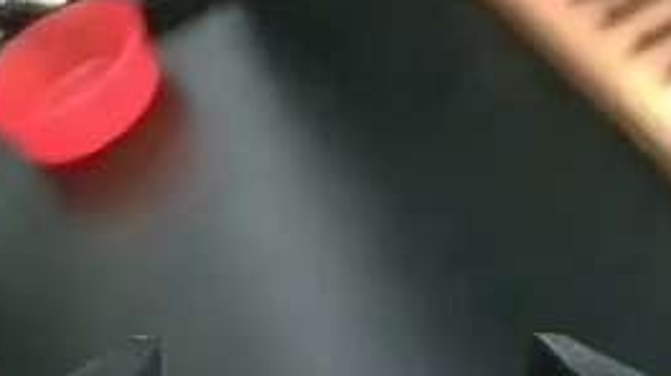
How far does the camera sit from the spot at (100, 107), in cm? Digits only.
53.1

Is the spot at (354, 369) nearer the camera than the spot at (135, 214), or is it the reverse?
spot at (354, 369)

Which of these is closer to the viewer: the spot at (181, 372) or the spot at (128, 72)?
spot at (181, 372)

What is the true 3D distance from the spot at (181, 372) to the spot at (36, 128), in cm? Digits only.
22.1

Estimate the camera's range to the spot at (532, 39). Use cm. Digits only.
44.8

